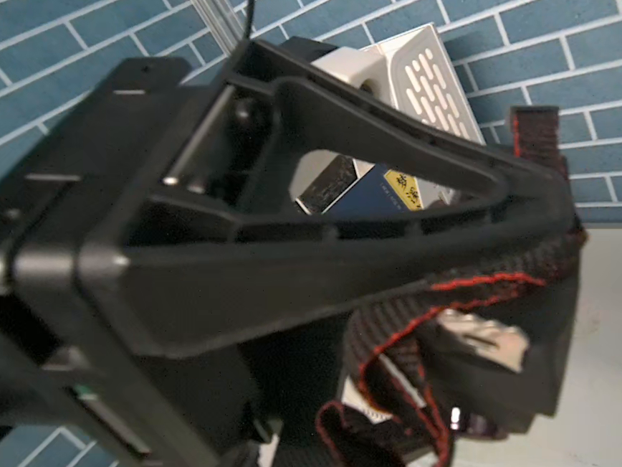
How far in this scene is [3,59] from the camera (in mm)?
644

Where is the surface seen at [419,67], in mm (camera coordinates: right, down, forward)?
(105, -149, 443)

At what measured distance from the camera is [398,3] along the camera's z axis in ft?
1.760

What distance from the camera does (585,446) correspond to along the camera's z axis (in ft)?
1.146

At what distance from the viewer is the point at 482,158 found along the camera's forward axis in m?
0.105

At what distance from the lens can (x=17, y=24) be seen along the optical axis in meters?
0.649

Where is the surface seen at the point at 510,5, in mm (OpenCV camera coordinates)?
(201, -216, 441)

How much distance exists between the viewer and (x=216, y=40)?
786mm

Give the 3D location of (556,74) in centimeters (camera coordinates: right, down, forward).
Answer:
(25.8, -15.5, 45.4)

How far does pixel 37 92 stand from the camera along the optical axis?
665 mm

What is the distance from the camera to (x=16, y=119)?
65.5 cm

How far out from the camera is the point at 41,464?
0.683 m
